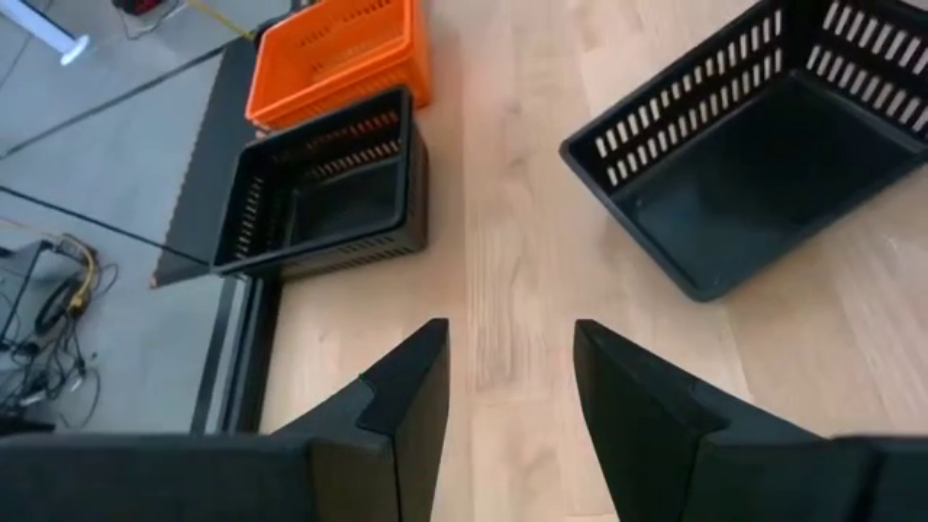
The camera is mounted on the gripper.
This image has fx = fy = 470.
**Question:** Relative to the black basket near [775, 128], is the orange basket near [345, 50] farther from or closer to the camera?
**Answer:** Farther

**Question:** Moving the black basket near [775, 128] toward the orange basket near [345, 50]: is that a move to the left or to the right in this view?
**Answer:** Left

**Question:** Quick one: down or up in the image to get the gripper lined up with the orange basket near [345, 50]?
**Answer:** Up

